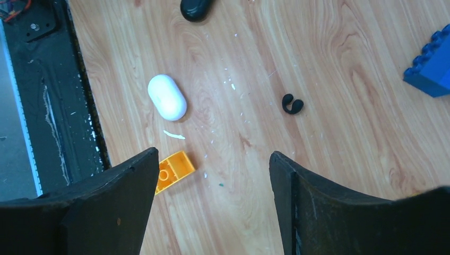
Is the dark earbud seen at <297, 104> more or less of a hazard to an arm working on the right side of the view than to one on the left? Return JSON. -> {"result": "more"}
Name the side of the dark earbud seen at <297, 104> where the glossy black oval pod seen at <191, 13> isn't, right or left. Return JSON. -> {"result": "right"}
